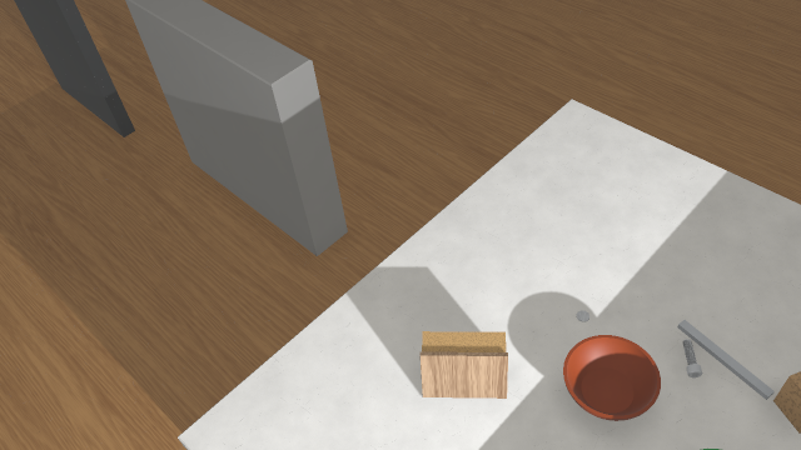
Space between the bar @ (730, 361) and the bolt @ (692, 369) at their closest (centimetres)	1.0
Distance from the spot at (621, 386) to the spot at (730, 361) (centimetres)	15.3
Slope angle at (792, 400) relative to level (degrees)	90
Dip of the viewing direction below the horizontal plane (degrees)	48
